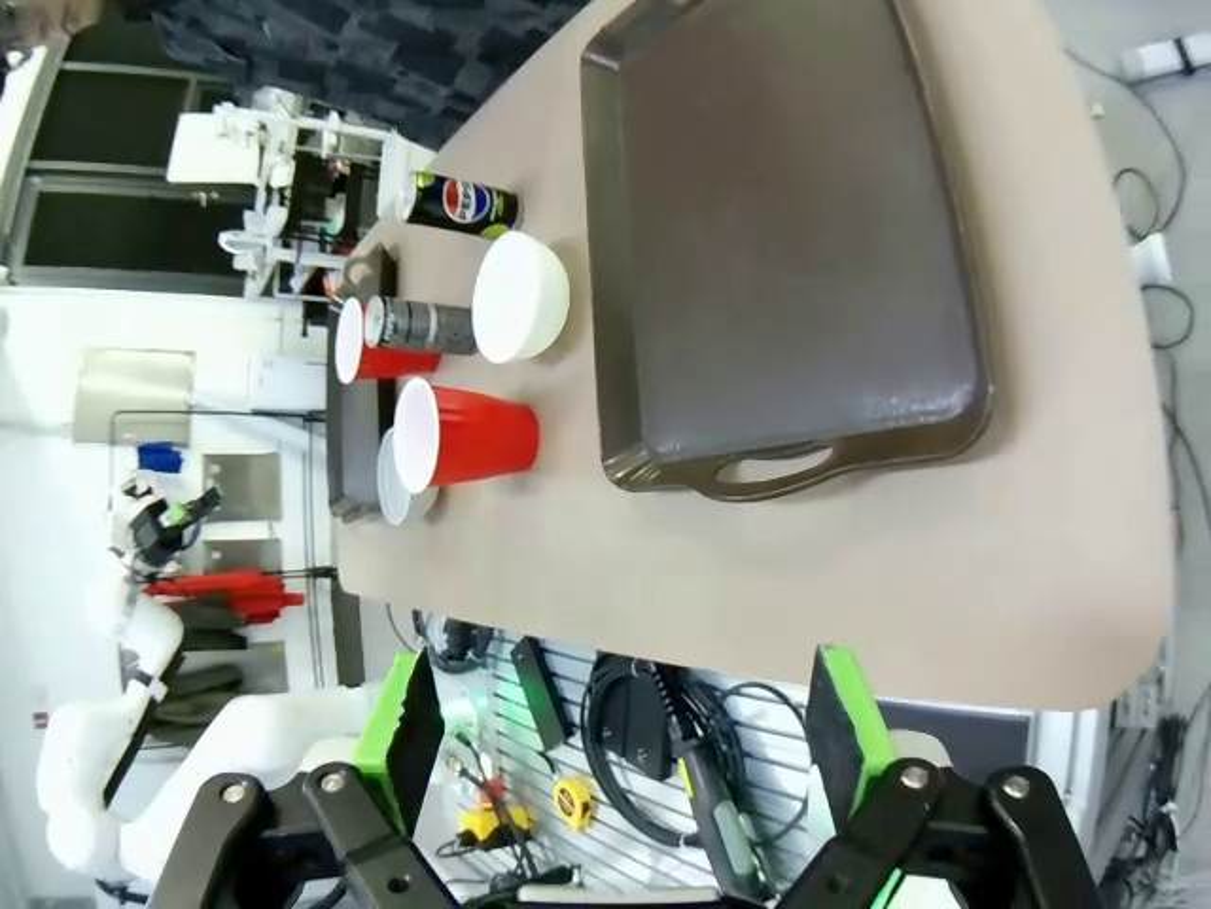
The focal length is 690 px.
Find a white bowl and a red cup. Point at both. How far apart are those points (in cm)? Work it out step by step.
White bowl: at (523, 292), depth ≈ 56.4 cm
Red cup: at (456, 436), depth ≈ 54.7 cm
Offset in the image plane ≈ 13.2 cm
Depth offset = 56.4 − 54.7 = 1.7 cm
Straight-line distance = √(offset in the image plane² + depth offset²) = √(13.2² + 1.7²) = 13.3 cm
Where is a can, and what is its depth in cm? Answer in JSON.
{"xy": [436, 199], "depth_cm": 57.9}
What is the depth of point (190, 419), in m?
3.346
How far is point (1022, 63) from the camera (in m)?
0.261
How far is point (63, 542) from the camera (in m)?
2.926
